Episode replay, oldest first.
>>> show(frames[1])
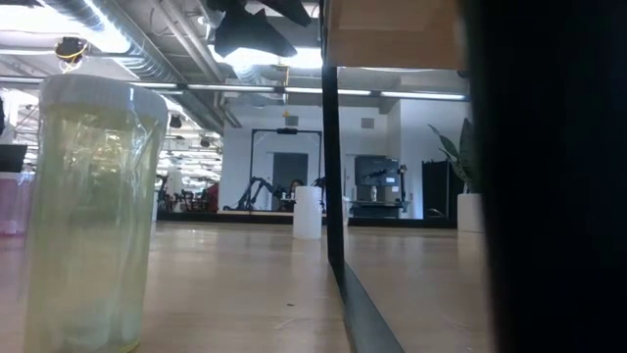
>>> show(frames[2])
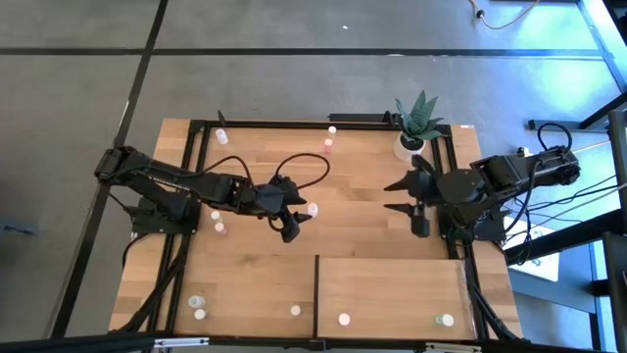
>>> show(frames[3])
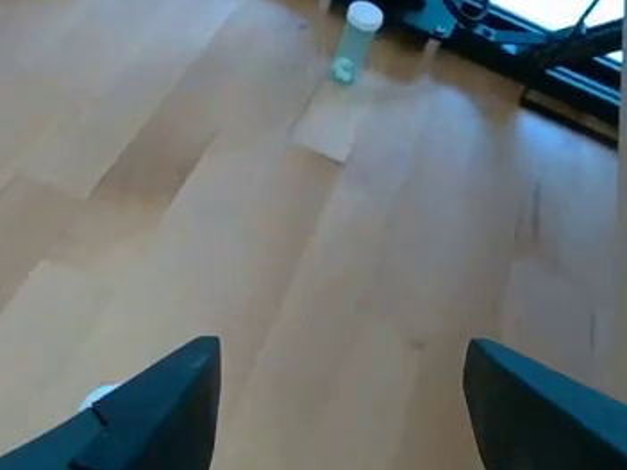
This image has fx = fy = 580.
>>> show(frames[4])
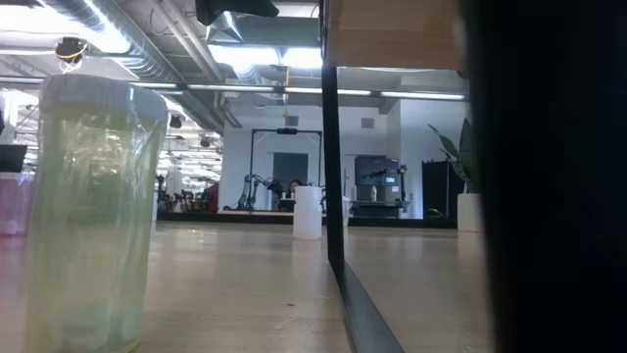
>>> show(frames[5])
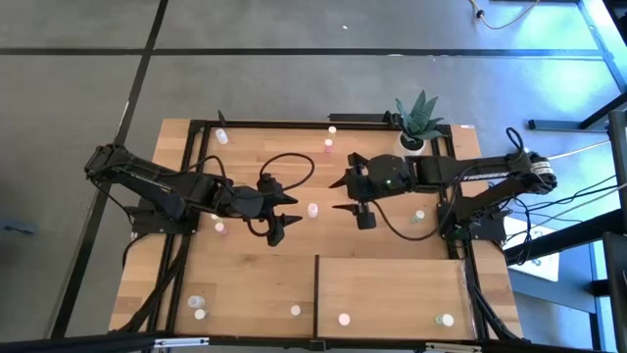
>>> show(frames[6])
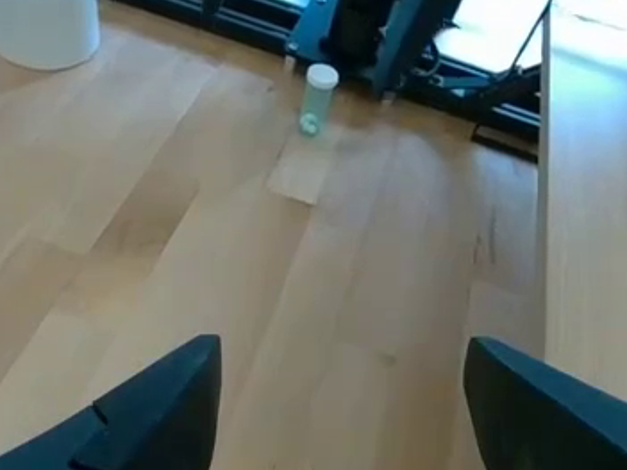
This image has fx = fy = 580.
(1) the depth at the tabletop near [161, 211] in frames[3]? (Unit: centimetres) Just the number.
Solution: 37.6
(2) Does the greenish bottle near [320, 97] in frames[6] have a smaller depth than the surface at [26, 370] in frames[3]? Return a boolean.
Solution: false
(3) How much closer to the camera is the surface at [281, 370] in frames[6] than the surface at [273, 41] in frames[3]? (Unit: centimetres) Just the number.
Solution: 11.4
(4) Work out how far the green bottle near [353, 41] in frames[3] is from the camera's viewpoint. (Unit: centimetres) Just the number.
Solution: 46.4
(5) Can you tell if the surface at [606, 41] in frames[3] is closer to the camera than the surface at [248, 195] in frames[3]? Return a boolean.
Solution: false
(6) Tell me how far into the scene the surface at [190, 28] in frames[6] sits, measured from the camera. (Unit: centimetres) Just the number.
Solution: 62.9
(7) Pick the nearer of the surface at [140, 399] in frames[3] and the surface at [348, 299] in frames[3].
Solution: surface at [140, 399] in frames[3]
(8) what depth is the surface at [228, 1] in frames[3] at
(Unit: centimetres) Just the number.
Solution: 51.7
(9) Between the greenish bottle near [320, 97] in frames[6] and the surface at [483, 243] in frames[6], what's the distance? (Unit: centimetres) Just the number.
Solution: 19.2
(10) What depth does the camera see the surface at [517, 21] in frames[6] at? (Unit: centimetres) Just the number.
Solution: 77.2
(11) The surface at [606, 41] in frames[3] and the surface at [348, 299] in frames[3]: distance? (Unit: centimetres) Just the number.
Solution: 31.5
